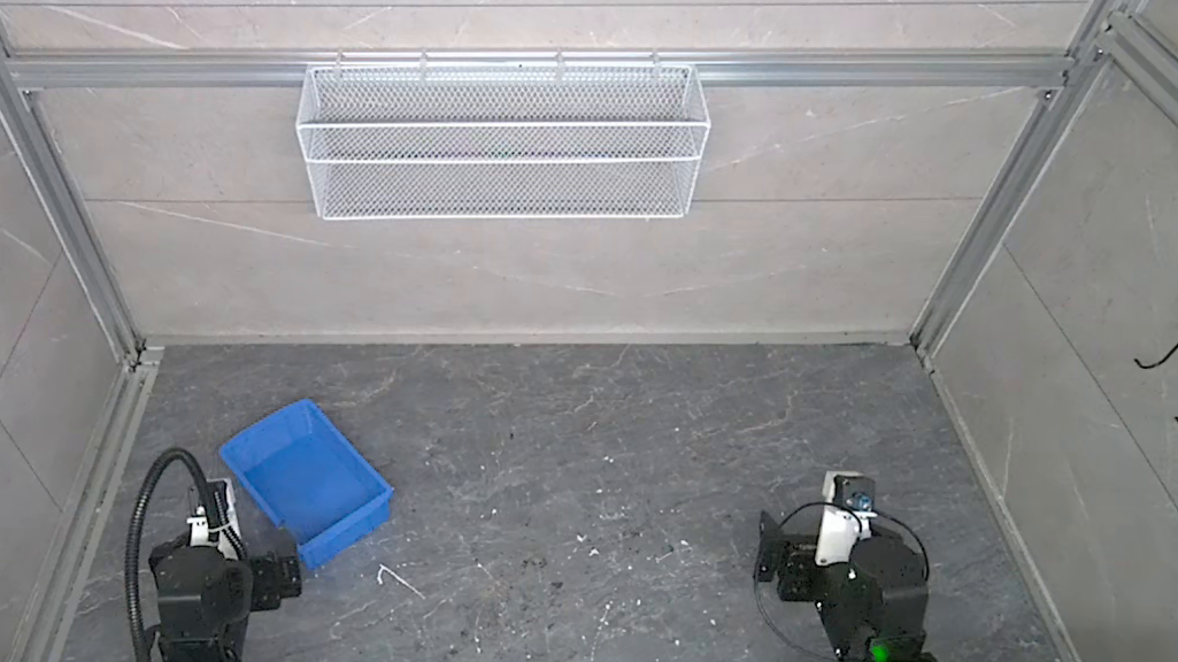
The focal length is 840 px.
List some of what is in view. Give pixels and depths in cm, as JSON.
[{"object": "white wire mesh basket", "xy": [649, 156], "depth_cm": 90.1}]
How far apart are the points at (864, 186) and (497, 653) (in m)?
0.747
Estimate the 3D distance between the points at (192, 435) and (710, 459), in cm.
69.3
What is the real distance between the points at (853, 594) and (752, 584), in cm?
26.3
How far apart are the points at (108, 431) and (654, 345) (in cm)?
79.6
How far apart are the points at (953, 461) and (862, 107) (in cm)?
47.5
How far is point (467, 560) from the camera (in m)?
1.004
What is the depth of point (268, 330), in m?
1.263
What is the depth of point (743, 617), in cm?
96.3
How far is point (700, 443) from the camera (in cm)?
112.2
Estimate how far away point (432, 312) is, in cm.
124.0
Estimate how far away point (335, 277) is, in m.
1.190
